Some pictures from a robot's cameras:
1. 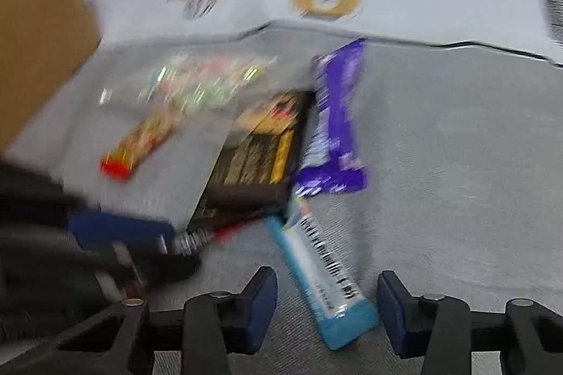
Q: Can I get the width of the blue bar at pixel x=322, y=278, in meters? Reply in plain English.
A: Measured across, the blue bar at pixel x=322, y=278 comes to 0.022 metres.
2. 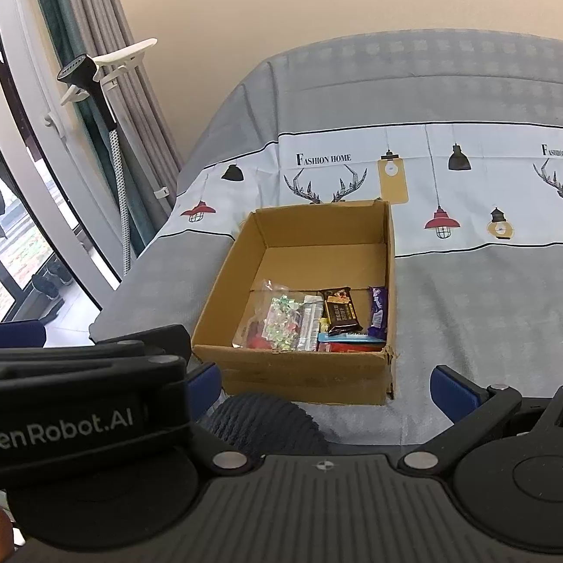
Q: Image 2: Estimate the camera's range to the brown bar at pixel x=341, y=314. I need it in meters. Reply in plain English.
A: The brown bar at pixel x=341, y=314 sits 0.527 metres from the camera.
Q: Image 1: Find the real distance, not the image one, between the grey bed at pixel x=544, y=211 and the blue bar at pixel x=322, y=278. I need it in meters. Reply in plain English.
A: Measured in 3D, the distance from the grey bed at pixel x=544, y=211 to the blue bar at pixel x=322, y=278 is 0.123 metres.
